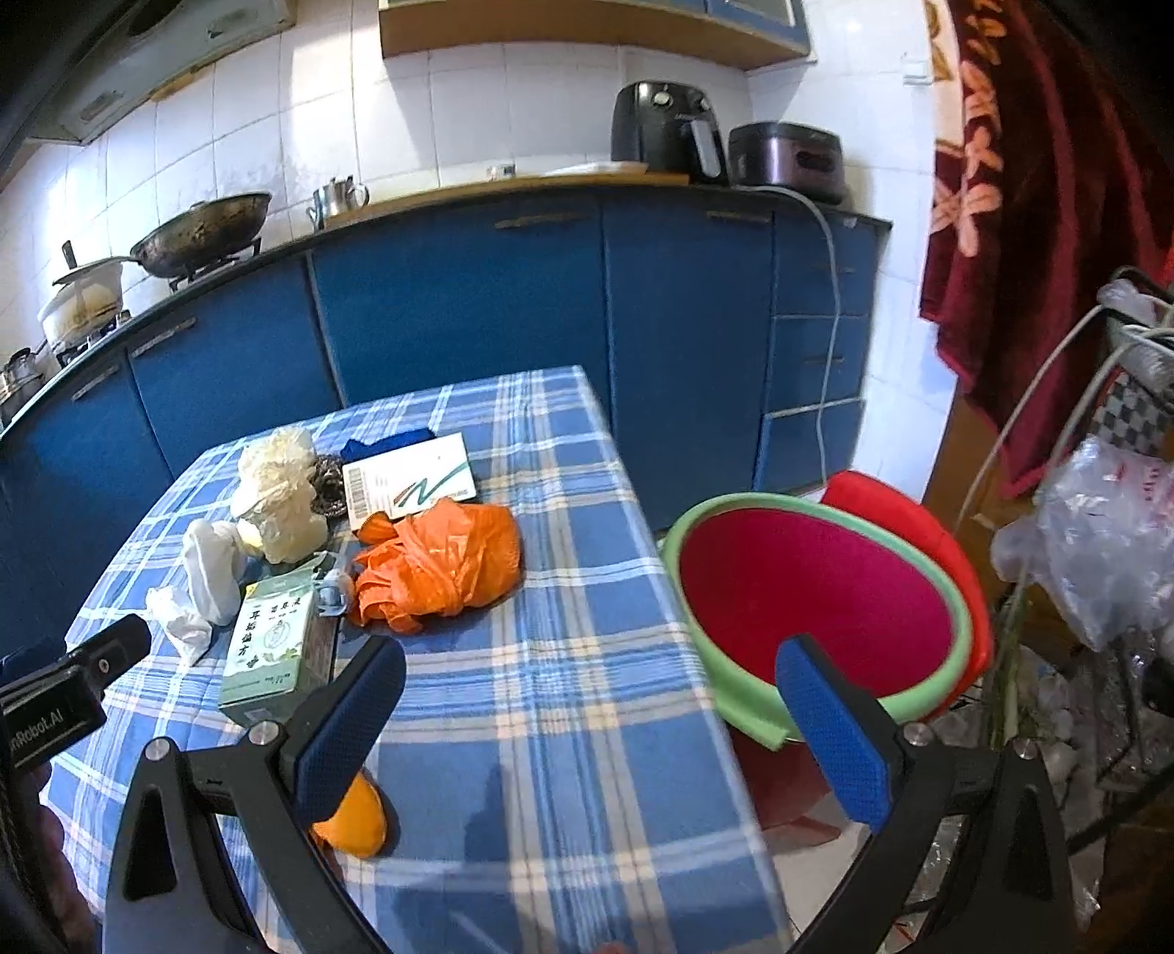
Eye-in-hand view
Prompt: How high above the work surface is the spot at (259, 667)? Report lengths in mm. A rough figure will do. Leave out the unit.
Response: 27

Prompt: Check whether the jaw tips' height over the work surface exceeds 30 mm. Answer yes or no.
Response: yes

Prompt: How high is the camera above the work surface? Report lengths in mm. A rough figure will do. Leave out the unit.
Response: 176

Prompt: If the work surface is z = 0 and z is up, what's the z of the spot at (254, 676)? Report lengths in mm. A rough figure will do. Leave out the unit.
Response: 26

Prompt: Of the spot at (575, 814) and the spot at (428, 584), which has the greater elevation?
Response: spot at (428, 584)

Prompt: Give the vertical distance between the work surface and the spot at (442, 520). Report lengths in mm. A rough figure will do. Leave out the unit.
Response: 36

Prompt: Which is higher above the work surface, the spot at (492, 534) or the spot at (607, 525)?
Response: spot at (492, 534)

